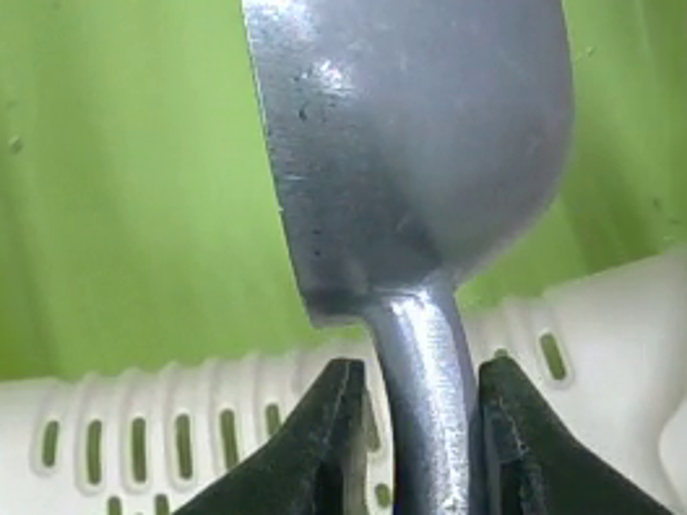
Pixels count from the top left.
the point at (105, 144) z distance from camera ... 35 centimeters
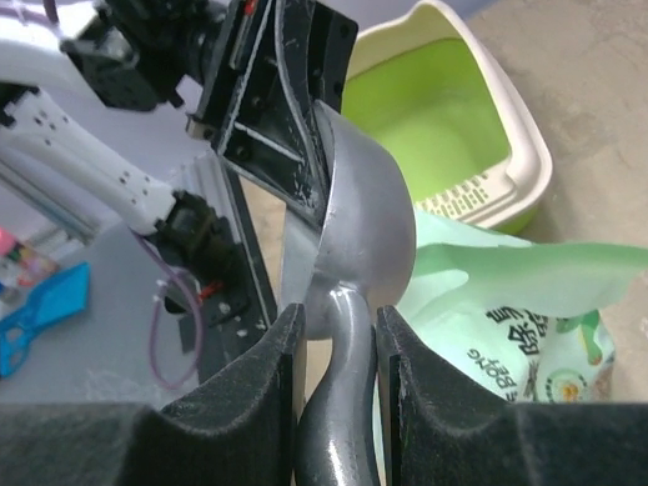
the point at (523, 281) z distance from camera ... 30 centimeters
